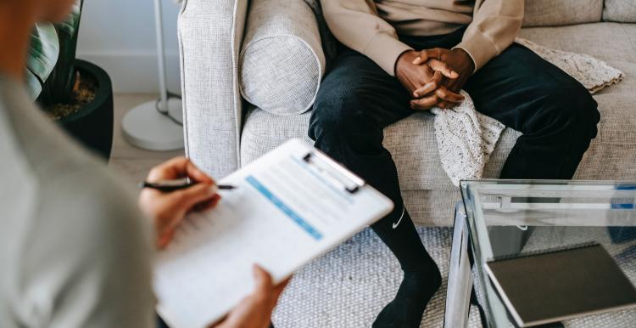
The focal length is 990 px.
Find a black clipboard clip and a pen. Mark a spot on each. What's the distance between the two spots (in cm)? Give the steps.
Black clipboard clip: pixel (333, 172), depth ~ 161.7 cm
Pen: pixel (178, 185), depth ~ 153.2 cm
Offset in the image plane ~ 24.2 cm
Depth offset = 161.7 - 153.2 = 8.5 cm
Straight-line distance = sqrt(offset in the image plane**2 + depth offset**2) = sqrt(24.2**2 + 8.5**2) = 25.6 cm
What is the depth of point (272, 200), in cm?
156.4
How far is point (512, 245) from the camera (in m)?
1.85
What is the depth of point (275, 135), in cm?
223.3
